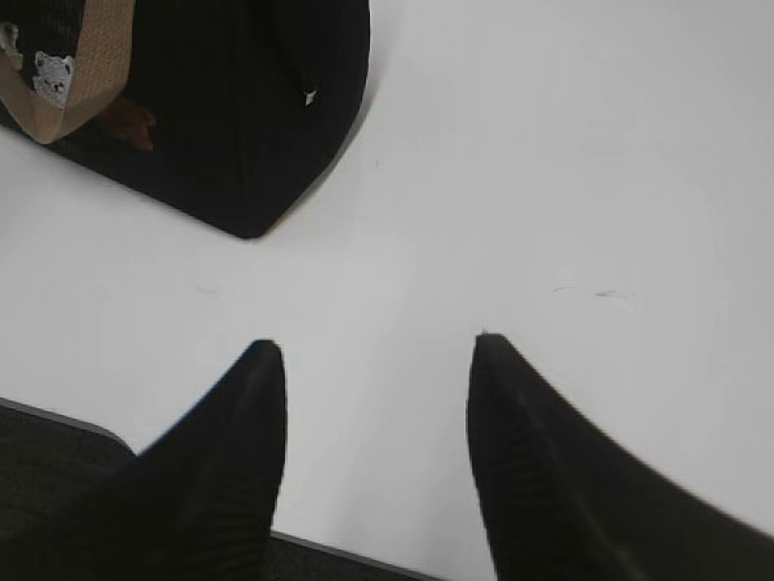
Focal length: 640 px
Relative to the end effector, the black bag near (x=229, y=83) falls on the left.
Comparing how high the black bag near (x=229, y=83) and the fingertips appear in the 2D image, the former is higher.
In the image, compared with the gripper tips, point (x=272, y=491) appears lower.
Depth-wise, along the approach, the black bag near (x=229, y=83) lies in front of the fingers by 22.9 cm.
